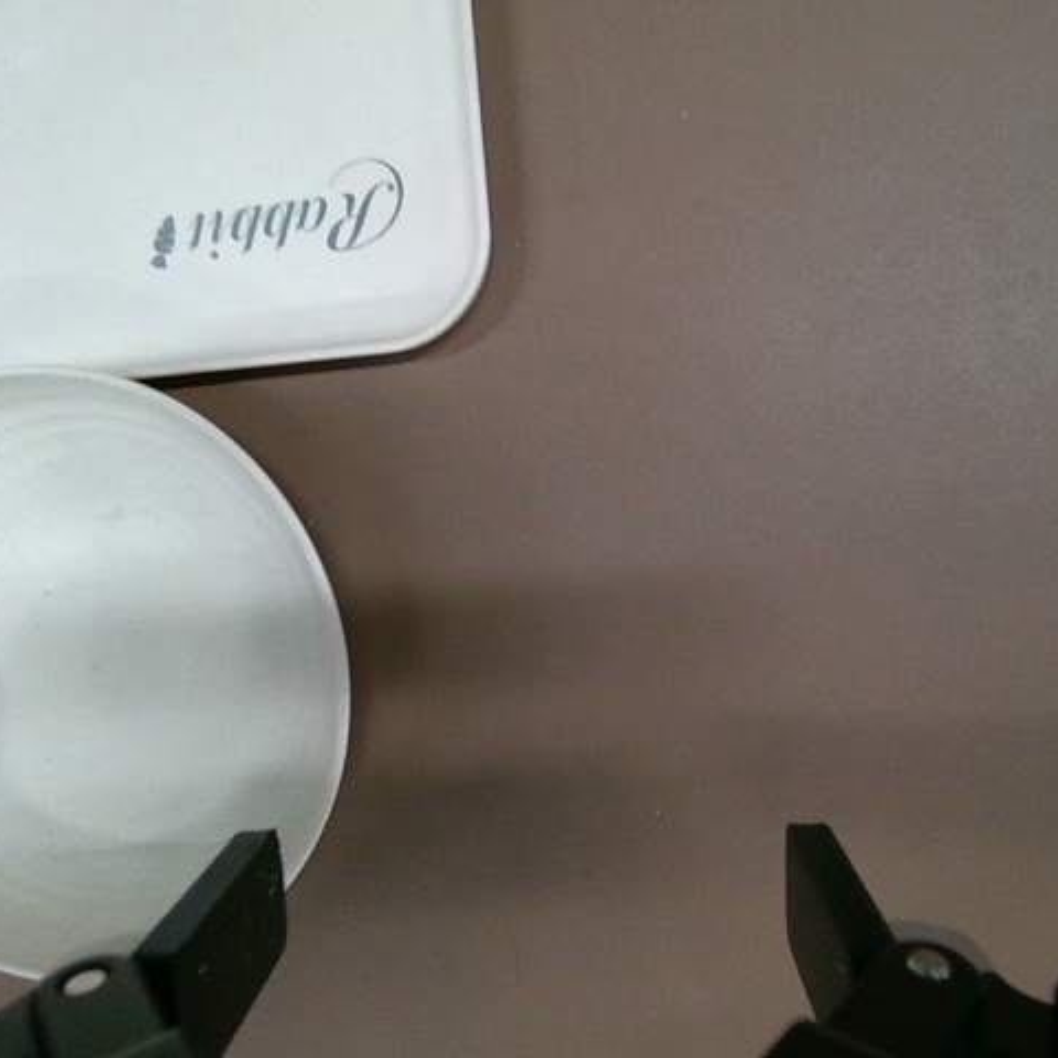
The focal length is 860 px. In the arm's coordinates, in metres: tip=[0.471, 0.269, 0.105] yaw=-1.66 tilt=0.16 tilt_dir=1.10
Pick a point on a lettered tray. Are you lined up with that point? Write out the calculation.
Lettered tray: pixel (142, 188)
Going straight down, the gripper lands at: (605, 702)
Error right in the picture ~ -0.150 m
Error up in the picture ~ 0.167 m
Picture right, in the arm's axes = (cos(yaw), sin(yaw)) = (cos(-1.66), sin(-1.66)) = (-0.089, -0.996)
Picture up, in the arm's axes = (-sin(yaw), cos(yaw)) = (0.996, -0.089)
Move = error right * picture right + error up * picture up = -0.150 * (-0.089, -0.996) + 0.167 * (0.996, -0.089) = (0.180, 0.135) m
New position = tip + move = (0.471, 0.269) + (0.180, 0.135) = (0.651, 0.404) m
Length of the move = sqrt(0.180**2 + 0.135**2) = 0.225 m
Lined up (within 0.02 m)? 0.225 >= 0.02, so no
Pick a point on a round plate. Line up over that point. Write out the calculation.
Round plate: pixel (117, 684)
Going straight down, the gripper lands at: (605, 702)
Error right in the picture ~ -0.168 m
Error up in the picture ~ 0.002 m
Picture right, in the arm's axes = (cos(yaw), sin(yaw)) = (cos(-1.66), sin(-1.66)) = (-0.089, -0.996)
Picture up, in the arm's axes = (-sin(yaw), cos(yaw)) = (0.996, -0.089)
Move = error right * picture right + error up * picture up = -0.168 * (-0.089, -0.996) + 0.002 * (0.996, -0.089) = (0.017, 0.167) m
New position = tip + move = (0.471, 0.269) + (0.017, 0.167) = (0.488, 0.436) m
Length of the move = sqrt(0.017**2 + 0.167**2) = 0.168 m
Already lined up (within 0.02 m)? 0.168 >= 0.02, so no
